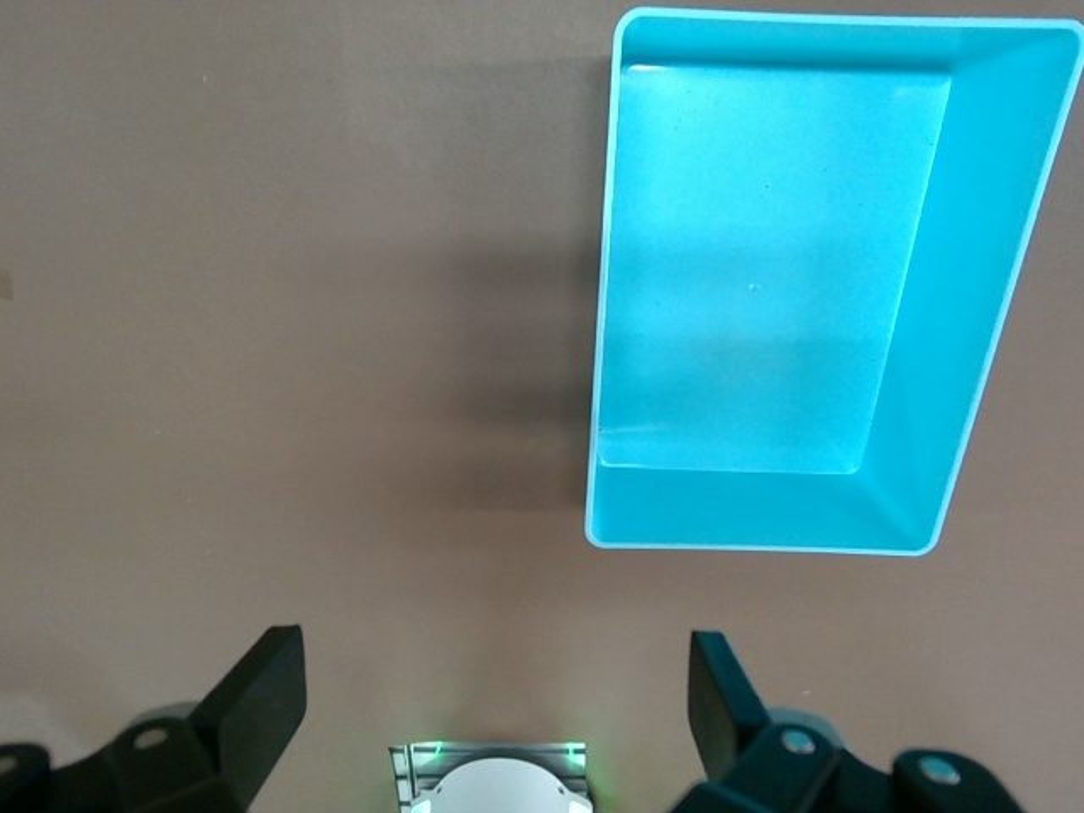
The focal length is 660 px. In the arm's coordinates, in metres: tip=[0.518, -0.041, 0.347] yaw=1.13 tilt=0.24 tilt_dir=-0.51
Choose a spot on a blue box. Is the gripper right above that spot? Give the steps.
Blue box: pixel (974, 305)
Where the gripper would land: (534, 325)
Error right in the image ≈ 0.277 m
Error up in the image ≈ 0.030 m
Image right, in the arm's axes = (cos(yaw), sin(yaw)) = (cos(1.13), sin(1.13)) = (0.427, 0.904)
Image up, in the arm's axes = (-sin(yaw), cos(yaw)) = (-0.904, 0.427)
Move = error right · image right + error up · image up = 0.277 · (0.427, 0.904) + 0.030 · (-0.904, 0.427) = (0.091, 0.263) m
Goal = tip + move = (0.518, -0.041) + (0.091, 0.263) = (0.609, 0.222) m
Length of the move = √(0.091² + 0.263²) = 0.278 m
Lined up (within 0.02 m)? 0.278 ≥ 0.02, so no
